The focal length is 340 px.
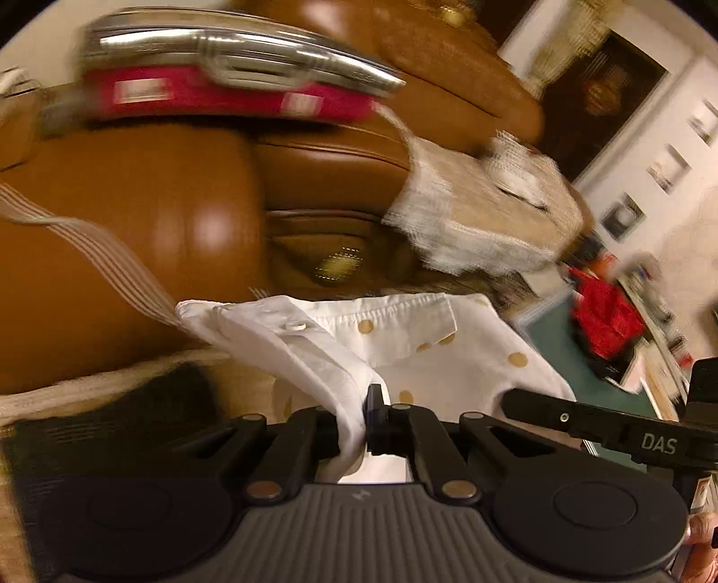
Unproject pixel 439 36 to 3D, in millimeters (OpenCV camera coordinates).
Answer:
(312, -1106, 966)

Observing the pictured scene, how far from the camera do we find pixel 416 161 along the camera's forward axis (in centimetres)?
62.9

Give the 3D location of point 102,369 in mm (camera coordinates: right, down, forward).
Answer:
(-308, 69, 300)

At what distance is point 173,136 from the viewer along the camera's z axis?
32.9 centimetres

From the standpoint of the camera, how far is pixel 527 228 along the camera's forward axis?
1.178 meters

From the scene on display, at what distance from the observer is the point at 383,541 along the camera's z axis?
0.046 m

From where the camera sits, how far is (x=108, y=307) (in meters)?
0.283

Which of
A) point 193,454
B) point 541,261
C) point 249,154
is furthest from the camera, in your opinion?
point 541,261

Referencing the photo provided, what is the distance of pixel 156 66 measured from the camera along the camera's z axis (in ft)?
0.765

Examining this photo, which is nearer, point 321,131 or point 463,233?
point 321,131

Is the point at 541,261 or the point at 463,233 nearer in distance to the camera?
the point at 463,233

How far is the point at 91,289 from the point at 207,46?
0.286 metres

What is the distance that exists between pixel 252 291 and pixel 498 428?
411mm

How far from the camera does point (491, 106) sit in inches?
48.86

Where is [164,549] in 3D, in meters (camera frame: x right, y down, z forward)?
(-0.033, 0.039, 0.037)

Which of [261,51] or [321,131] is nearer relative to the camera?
[261,51]

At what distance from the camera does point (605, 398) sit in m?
0.614

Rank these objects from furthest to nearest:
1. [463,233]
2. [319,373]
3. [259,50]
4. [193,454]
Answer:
[463,233] → [259,50] → [319,373] → [193,454]

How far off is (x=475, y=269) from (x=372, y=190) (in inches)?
25.71

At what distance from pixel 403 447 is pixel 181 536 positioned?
0.076 metres

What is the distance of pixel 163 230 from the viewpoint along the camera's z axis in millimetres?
319

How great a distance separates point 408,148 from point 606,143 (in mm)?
2404

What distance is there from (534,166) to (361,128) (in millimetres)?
1274
